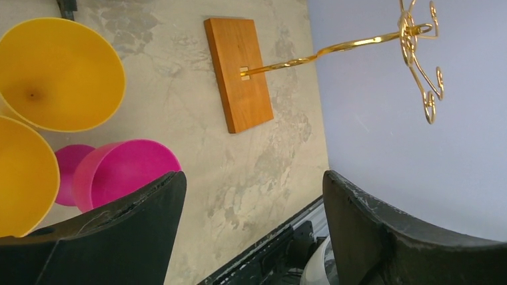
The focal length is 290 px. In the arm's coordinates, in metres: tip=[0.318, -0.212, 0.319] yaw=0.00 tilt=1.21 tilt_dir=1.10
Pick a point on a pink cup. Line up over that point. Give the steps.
Pink cup: at (123, 165)
Going straight down, the gripper lands at: (65, 172)
Error right in the image ≈ 0.032 m
Error up in the image ≈ 0.009 m
Image right, in the arm's axes = (cos(yaw), sin(yaw)) = (cos(0.00), sin(0.00)) = (1.000, 0.000)
Image up, in the arm's axes = (-sin(yaw), cos(yaw)) = (0.000, 1.000)
Move = error right * image right + error up * image up = 0.032 * (1.000, 0.000) + 0.009 * (0.000, 1.000) = (0.032, 0.009) m
Target = tip + move = (0.318, -0.212) + (0.032, 0.009) = (0.350, -0.203) m
Length of the move = sqrt(0.032^2 + 0.009^2) = 0.033 m
Lined up to begin with (within 0.02 m)? 0.033 >= 0.02, so no
